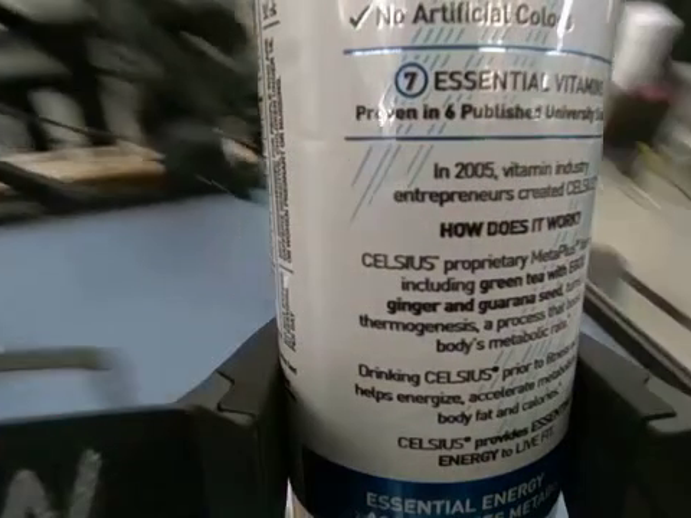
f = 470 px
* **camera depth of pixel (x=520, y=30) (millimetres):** 57
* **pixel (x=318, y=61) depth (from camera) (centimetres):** 6
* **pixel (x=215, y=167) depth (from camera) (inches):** 18
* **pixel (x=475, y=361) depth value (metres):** 0.07
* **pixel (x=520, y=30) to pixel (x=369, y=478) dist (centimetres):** 7
